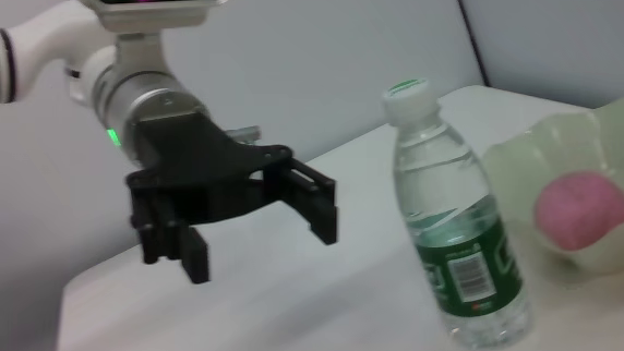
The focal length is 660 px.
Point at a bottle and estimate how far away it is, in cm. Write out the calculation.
Position in the image: (447, 204)
Endpoints: (400, 83), (501, 344)
Size in pixels = √((501 − 400)² + (344 − 83)²) = 280 px
True size ≈ 17.8 cm
Depth = focal length × true size ÷ size in pixels = 660 × 17.8 ÷ 280 = 42.0 cm
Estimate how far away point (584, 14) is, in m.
0.685
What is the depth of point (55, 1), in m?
0.748
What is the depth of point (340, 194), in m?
0.744
